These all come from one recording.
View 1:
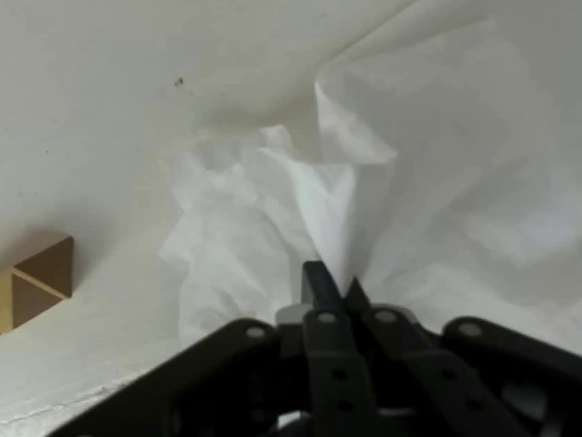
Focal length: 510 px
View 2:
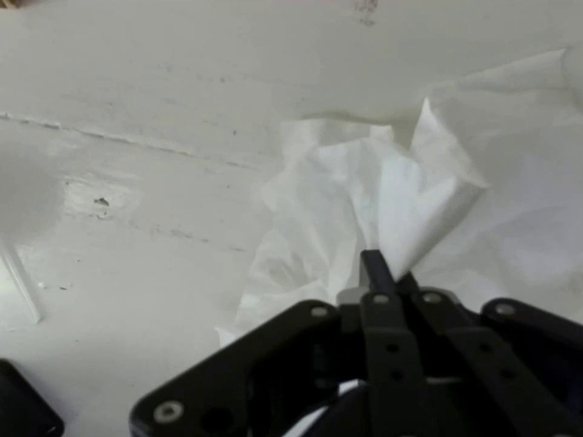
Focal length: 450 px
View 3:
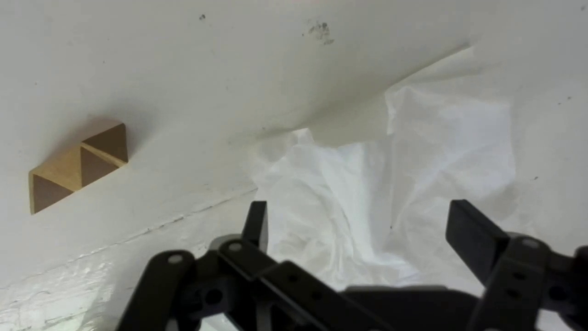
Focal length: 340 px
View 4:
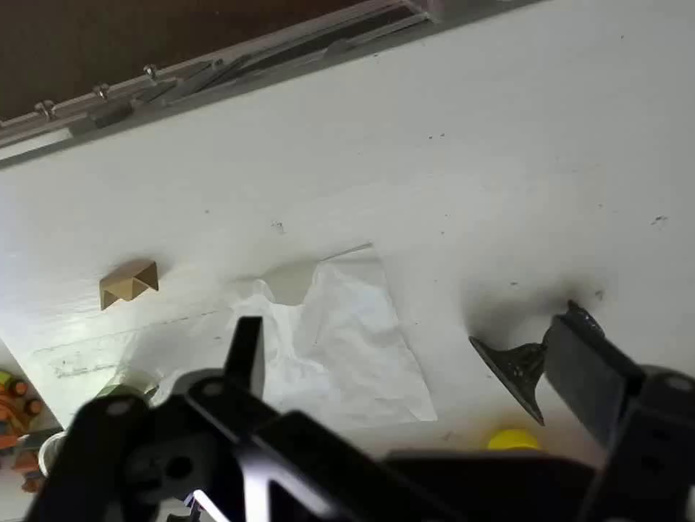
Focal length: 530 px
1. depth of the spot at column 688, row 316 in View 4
The spot at column 688, row 316 in View 4 appears at a camera distance of 49.2 cm.
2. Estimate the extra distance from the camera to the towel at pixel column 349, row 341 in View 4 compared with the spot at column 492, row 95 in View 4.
The distance from the camera to the towel at pixel column 349, row 341 in View 4 minus the distance to the spot at column 492, row 95 in View 4 comes out to 11.5 cm.
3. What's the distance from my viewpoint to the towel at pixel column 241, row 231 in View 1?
The towel at pixel column 241, row 231 in View 1 is at a depth of 17.9 cm.
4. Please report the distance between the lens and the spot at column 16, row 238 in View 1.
The camera's distance to the spot at column 16, row 238 in View 1 comes out to 19.7 cm.
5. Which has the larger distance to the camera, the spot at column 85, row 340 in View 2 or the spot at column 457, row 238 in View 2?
Between the spot at column 85, row 340 in View 2 and the spot at column 457, row 238 in View 2, the more distant from the lens is the spot at column 85, row 340 in View 2.
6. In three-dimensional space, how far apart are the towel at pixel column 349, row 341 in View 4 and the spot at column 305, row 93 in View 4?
Straight-line distance, the towel at pixel column 349, row 341 in View 4 to the spot at column 305, row 93 in View 4: 23.6 cm.
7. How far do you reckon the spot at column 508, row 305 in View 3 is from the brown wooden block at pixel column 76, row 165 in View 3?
In the real scene, the spot at column 508, row 305 in View 3 and the brown wooden block at pixel column 76, row 165 in View 3 are separated by 19.4 cm, point to point.
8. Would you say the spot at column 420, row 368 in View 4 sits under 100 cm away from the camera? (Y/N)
Y
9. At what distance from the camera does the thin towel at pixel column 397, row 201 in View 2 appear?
Relative to the camera, the thin towel at pixel column 397, row 201 in View 2 sits at a depth of 15.5 cm.
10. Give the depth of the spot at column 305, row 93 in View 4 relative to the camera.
Along the camera's viewing axis, the spot at column 305, row 93 in View 4 is 40.1 cm out.
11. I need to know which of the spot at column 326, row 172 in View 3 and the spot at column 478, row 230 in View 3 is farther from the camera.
Depth comparison of the spot at column 326, row 172 in View 3 and the spot at column 478, row 230 in View 3: the farther is the spot at column 326, row 172 in View 3.
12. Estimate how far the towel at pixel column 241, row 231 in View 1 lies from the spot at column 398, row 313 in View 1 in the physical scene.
Taking depth into account, the spot at column 398, row 313 in View 1 and the towel at pixel column 241, row 231 in View 1 are 6.7 cm apart.
